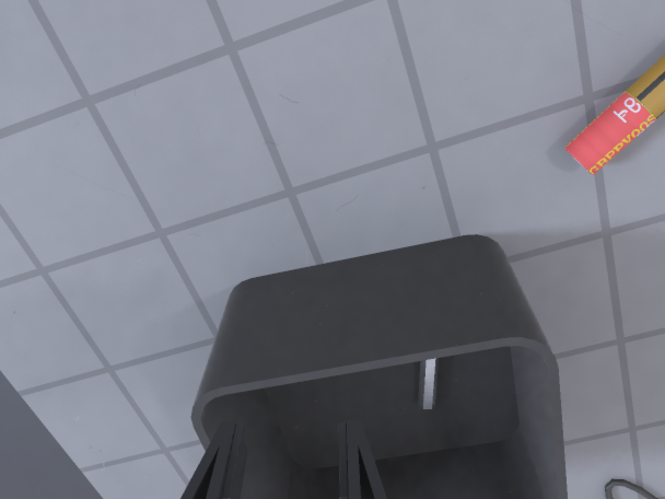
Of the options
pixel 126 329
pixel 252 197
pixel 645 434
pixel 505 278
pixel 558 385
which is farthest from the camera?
pixel 645 434

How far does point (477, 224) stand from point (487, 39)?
0.070m

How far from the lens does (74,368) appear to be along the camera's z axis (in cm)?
27.2

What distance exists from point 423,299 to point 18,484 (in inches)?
74.90

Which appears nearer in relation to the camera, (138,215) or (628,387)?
(138,215)

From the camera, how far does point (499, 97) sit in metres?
0.207

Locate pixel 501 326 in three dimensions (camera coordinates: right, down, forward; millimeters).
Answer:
(53, 24, 179)

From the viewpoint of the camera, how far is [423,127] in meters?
0.213

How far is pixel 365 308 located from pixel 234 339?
0.160ft

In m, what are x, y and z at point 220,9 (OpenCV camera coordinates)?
(-0.038, -0.081, 0.195)

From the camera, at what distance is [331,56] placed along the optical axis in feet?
0.660

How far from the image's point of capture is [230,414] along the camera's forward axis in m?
0.222

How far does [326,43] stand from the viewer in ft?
0.653

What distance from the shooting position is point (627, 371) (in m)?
0.265

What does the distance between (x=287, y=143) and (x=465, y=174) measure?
69 millimetres

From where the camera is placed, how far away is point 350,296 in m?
0.215

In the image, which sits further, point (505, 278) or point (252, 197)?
point (252, 197)
